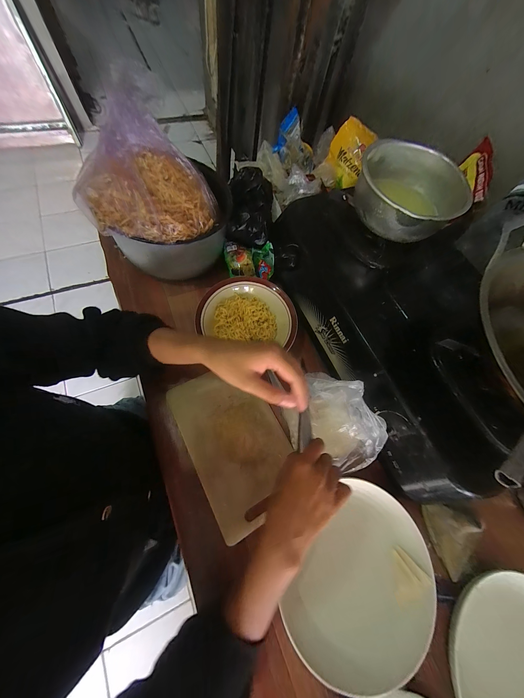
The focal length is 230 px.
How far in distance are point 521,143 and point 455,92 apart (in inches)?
8.71

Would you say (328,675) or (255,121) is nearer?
(328,675)

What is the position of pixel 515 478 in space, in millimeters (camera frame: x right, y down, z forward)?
(178, 91, 163)

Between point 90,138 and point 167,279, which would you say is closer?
point 167,279

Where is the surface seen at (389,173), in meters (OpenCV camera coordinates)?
(0.251, -0.346, 0.455)

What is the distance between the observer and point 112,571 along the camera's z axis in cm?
34.7

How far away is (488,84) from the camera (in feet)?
1.57

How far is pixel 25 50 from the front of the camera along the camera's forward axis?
1159mm

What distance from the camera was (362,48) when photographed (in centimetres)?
66.9

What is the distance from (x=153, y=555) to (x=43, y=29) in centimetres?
200.2

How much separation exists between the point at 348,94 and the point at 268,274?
0.79 metres

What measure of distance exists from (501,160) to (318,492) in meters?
0.74

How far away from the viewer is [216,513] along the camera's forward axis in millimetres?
338

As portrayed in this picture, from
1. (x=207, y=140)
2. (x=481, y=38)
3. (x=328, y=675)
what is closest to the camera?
(x=328, y=675)

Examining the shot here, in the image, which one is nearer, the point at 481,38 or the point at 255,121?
the point at 481,38

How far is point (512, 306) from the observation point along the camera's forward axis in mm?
371

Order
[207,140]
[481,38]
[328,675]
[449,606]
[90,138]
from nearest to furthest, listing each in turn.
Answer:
[328,675] < [449,606] < [481,38] < [90,138] < [207,140]

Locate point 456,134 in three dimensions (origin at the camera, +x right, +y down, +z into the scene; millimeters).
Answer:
(464, -513, 552)

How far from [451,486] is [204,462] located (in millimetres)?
358

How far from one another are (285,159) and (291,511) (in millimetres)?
667

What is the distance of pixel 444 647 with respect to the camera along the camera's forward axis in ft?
0.99

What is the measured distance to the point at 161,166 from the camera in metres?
0.34

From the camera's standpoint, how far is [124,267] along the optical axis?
47.4cm
